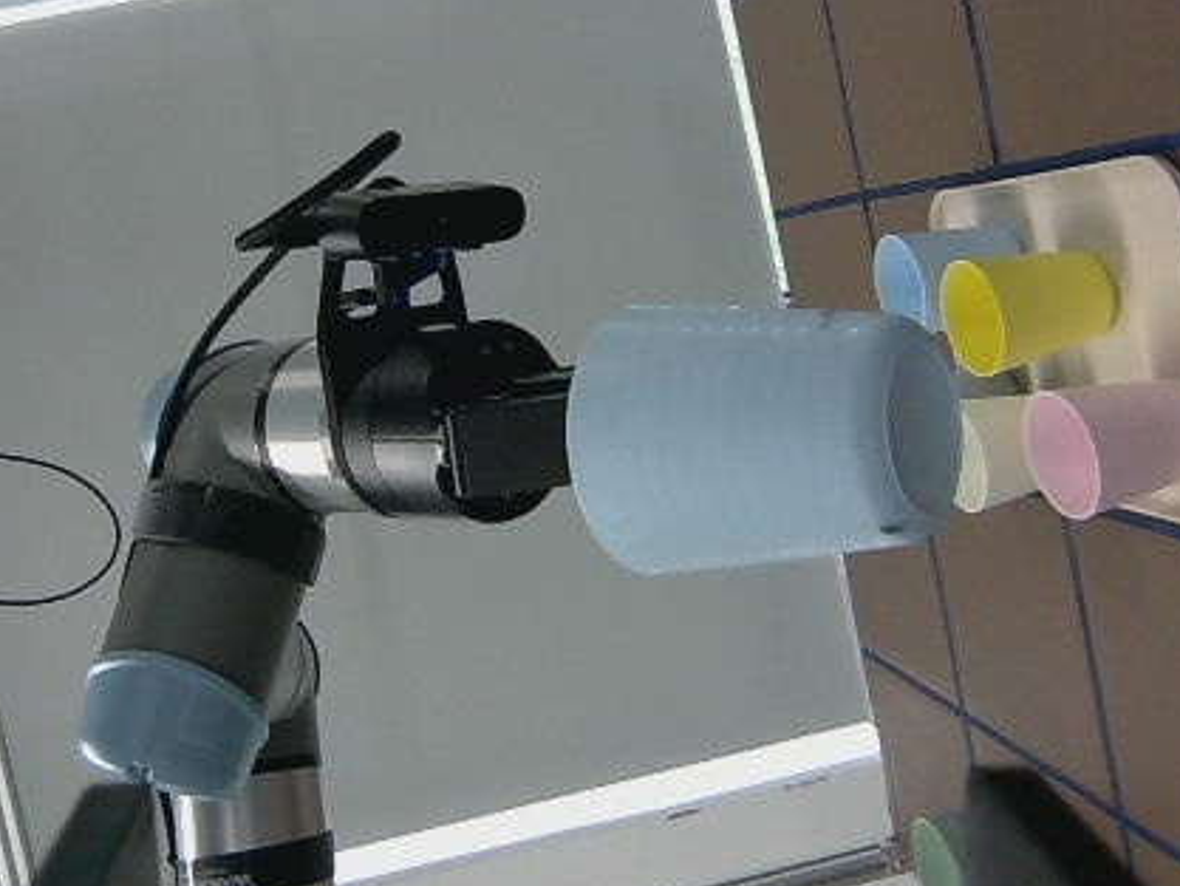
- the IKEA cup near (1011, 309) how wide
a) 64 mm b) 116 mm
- a) 64 mm
